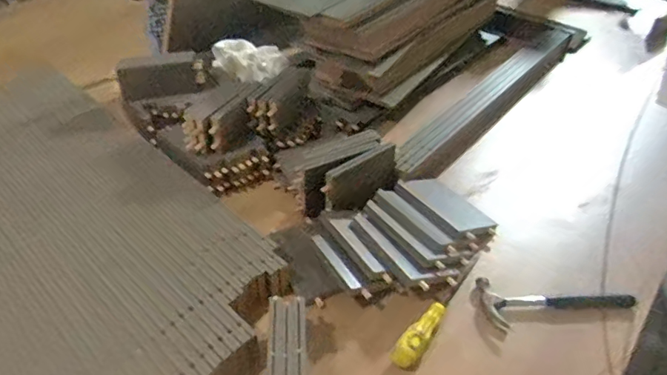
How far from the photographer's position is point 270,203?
3.018 feet

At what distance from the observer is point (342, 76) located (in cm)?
102.0

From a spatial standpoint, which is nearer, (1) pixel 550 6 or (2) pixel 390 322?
(2) pixel 390 322

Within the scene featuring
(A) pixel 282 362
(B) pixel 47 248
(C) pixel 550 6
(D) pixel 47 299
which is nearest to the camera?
(A) pixel 282 362

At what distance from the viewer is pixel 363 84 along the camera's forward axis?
101.7cm

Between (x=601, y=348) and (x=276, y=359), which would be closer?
(x=276, y=359)

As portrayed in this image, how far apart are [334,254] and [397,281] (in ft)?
0.339

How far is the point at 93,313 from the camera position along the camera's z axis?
2.061 ft

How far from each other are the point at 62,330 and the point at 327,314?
0.346m

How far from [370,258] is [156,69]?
2.093 feet

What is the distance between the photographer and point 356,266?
2.364 feet

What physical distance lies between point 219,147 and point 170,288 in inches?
11.58

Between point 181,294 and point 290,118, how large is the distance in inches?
16.72

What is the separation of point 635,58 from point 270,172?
3.588 ft

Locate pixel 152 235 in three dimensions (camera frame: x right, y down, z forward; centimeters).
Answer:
(-27.8, 7.3, 74.1)

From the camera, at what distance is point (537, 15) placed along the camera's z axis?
1.623 metres

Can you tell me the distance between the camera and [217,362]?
0.577 meters

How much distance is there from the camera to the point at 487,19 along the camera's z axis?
1487 millimetres

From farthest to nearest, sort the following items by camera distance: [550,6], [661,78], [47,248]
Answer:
[550,6] > [661,78] > [47,248]

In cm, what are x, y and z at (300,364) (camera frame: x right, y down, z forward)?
(-3.9, 20.8, 56.9)

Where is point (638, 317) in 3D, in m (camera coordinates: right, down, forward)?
(0.434, 0.185, 0.688)

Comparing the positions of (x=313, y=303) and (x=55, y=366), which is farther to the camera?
(x=313, y=303)

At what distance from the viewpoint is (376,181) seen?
33.25 inches
